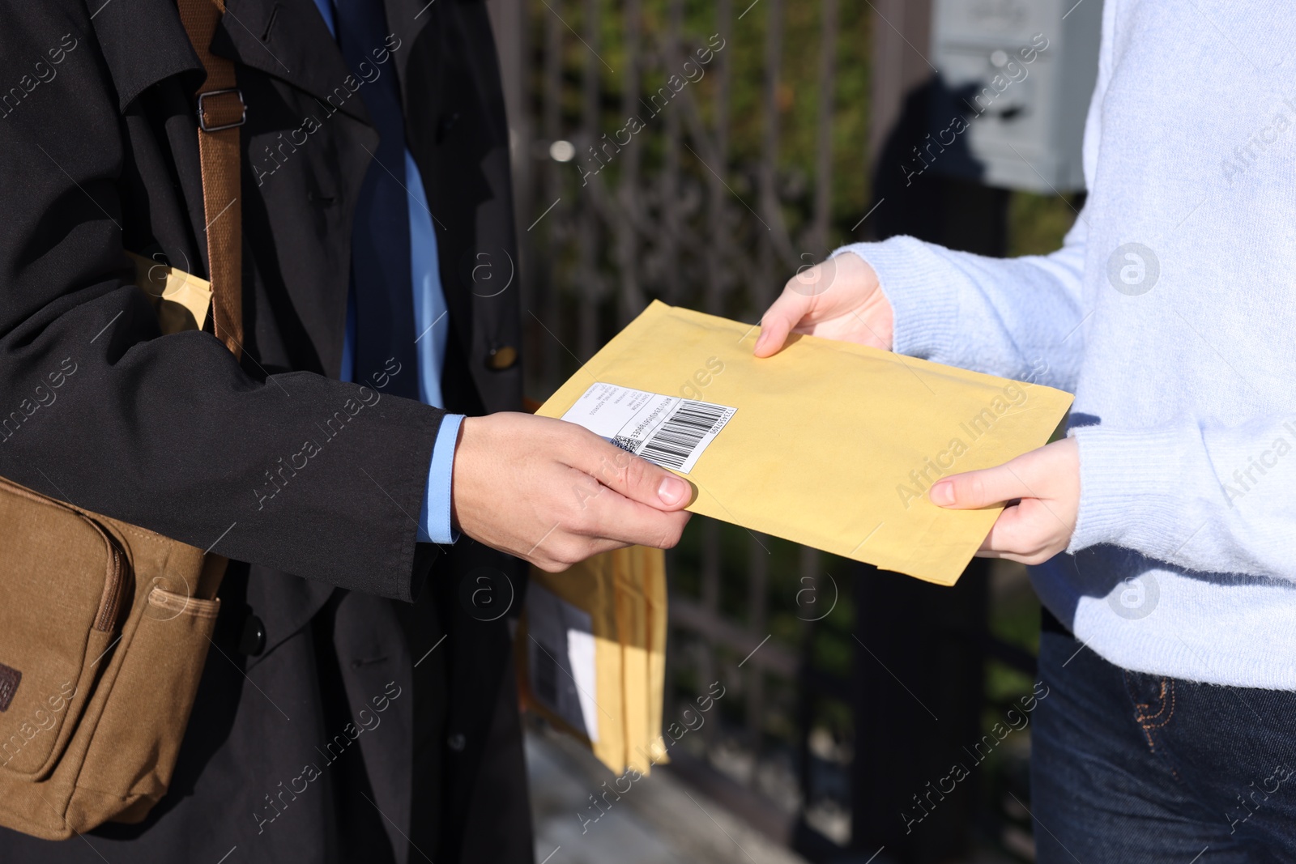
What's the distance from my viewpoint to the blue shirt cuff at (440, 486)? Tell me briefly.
Looks like 846 millimetres.

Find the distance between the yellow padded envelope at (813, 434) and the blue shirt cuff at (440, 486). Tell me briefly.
Around 196 millimetres.

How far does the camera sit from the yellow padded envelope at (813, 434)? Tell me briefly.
About 849 millimetres from the camera.

